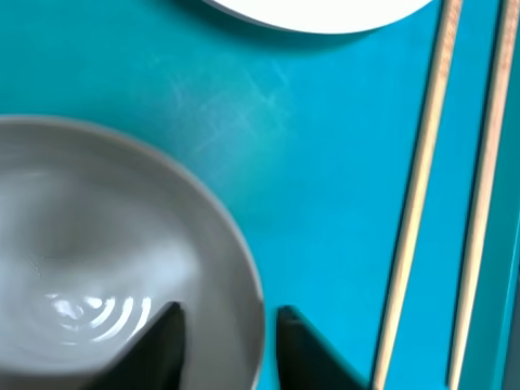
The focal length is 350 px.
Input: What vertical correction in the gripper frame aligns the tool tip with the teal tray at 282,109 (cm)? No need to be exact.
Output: The gripper's vertical error to the teal tray at 282,109, expressed in its own frame, is 4 cm up.
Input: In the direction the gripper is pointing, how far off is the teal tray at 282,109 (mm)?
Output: 86 mm along the approach axis.
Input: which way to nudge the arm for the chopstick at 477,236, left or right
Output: That's right.
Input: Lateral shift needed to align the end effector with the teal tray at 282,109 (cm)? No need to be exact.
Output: Probably 2 cm right.
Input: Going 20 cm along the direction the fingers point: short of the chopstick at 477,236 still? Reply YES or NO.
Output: NO
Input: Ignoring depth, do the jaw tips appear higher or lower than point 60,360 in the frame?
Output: The jaw tips are higher in the frame.
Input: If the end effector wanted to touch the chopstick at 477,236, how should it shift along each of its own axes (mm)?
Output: It's 129 mm right, 27 mm down and 84 mm forward in the gripper's frame.
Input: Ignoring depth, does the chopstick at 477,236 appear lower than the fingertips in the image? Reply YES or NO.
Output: NO.
